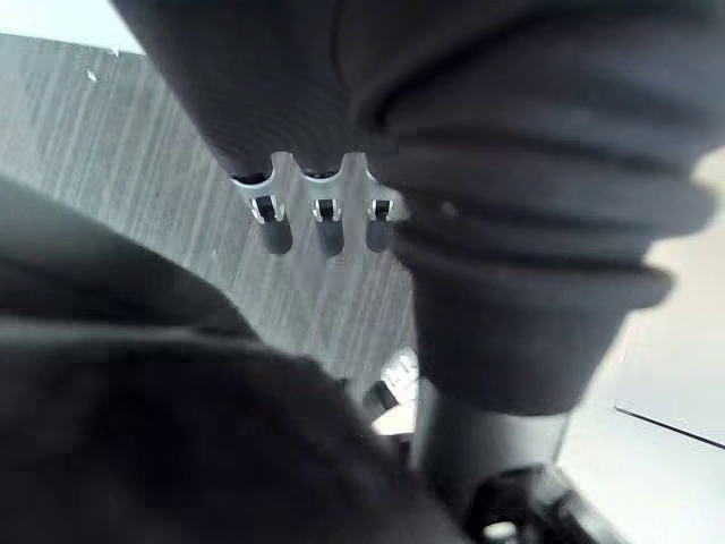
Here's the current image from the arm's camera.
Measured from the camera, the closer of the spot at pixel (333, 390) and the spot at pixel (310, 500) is the spot at pixel (310, 500).
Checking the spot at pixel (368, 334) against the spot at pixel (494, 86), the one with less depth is the spot at pixel (494, 86).
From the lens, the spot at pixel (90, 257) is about 0.091 meters away.
